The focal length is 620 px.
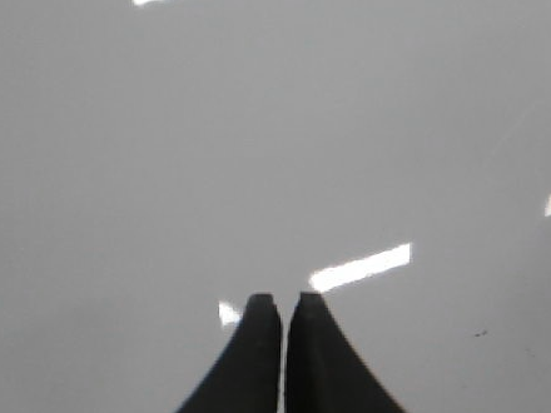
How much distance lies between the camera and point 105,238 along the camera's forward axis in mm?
242

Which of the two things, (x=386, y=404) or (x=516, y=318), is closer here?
(x=386, y=404)

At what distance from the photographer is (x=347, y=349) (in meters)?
0.09

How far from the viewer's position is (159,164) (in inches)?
9.75

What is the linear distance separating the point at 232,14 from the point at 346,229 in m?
0.10

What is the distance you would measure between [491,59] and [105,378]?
211 mm

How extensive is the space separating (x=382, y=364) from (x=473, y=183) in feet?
0.28

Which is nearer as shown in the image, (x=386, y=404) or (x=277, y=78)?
(x=386, y=404)

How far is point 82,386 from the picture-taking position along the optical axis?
23.7 cm

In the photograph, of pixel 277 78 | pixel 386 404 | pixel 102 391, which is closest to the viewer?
pixel 386 404

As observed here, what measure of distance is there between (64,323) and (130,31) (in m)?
0.12

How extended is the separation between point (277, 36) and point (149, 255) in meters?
0.11

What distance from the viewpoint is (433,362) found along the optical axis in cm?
25.6

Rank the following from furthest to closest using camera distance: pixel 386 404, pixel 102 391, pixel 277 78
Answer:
pixel 277 78, pixel 102 391, pixel 386 404

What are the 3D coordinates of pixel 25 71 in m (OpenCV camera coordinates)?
(-0.098, -0.053, 0.243)

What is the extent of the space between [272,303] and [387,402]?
0.03 m

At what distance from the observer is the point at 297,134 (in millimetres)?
257

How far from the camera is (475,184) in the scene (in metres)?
0.27

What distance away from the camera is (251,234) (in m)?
0.25

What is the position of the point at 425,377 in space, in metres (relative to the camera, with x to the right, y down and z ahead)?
(0.060, 0.069, 0.255)

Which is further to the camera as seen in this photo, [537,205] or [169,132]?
[537,205]

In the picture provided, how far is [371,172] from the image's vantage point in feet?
0.85

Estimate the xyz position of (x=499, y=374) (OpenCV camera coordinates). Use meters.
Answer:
(0.092, 0.069, 0.260)
